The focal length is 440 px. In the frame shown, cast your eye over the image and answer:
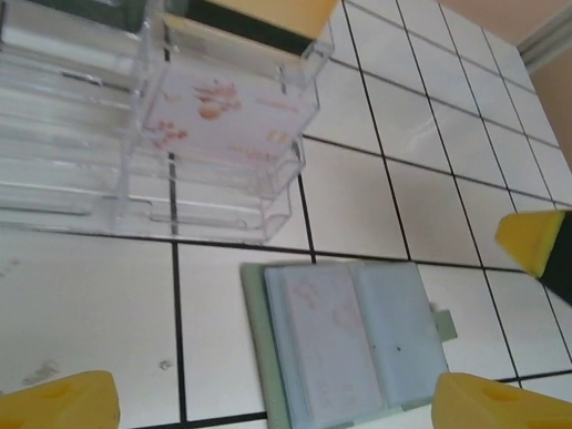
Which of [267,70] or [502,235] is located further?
[267,70]

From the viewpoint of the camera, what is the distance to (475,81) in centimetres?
58.4

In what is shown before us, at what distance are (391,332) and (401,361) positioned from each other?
0.82 inches

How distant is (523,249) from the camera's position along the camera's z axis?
0.704ft

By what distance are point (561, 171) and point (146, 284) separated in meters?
0.61

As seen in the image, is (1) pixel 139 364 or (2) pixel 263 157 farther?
(2) pixel 263 157

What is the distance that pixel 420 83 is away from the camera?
498mm

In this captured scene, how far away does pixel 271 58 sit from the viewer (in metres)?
0.26

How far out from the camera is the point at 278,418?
0.775 feet

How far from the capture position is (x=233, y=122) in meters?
0.24

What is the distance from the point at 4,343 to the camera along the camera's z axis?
0.604 feet

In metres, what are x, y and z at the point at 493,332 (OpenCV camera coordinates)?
(0.180, 0.102, 0.381)

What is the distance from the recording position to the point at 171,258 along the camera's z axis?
0.24 meters

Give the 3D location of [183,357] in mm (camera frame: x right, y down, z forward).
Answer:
(-54, 75, 225)

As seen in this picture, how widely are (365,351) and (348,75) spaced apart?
262 millimetres

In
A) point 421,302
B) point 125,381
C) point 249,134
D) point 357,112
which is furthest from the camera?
point 357,112

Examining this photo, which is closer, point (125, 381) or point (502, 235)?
point (125, 381)

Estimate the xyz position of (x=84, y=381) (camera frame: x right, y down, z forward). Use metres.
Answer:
(-0.039, 0.032, 0.082)

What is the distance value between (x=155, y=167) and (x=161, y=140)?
34 mm

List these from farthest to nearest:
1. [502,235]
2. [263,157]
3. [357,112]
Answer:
[357,112] → [263,157] → [502,235]

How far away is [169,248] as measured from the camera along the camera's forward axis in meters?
0.25

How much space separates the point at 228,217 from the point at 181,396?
0.11m

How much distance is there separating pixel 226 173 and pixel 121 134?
7.0cm
